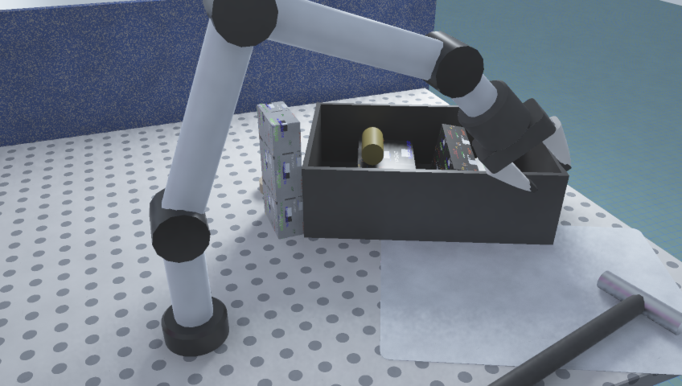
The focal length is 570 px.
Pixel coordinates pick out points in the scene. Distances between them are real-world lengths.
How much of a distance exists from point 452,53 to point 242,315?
0.411 metres

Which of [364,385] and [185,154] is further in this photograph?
[364,385]

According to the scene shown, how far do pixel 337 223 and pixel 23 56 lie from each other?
713mm

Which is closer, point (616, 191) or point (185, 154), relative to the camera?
point (185, 154)

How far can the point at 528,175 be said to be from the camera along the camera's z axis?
2.658 ft

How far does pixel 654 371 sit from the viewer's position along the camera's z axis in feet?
2.145

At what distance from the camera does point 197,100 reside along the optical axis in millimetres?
545

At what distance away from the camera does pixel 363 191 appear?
83.6cm

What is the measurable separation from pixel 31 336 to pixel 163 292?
0.532 feet

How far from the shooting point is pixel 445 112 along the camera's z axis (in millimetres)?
1035

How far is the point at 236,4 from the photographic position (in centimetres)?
49.7

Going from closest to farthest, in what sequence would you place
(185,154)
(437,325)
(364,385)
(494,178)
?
(185,154)
(364,385)
(437,325)
(494,178)

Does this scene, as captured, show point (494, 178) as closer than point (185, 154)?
No

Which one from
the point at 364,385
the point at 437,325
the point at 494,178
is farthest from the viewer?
the point at 494,178

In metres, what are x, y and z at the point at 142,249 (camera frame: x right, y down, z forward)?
(-0.297, 0.085, 0.855)

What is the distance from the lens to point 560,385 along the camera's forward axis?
0.637 meters

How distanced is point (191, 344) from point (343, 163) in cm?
52.1

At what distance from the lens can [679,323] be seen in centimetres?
69.0

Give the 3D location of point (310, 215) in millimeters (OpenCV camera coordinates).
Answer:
(-46, 35, 862)

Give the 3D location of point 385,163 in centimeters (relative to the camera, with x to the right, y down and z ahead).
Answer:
(7.5, -4.9, 95.8)

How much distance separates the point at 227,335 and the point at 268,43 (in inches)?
29.68

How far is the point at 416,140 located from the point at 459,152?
162mm

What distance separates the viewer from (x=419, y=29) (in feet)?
4.509
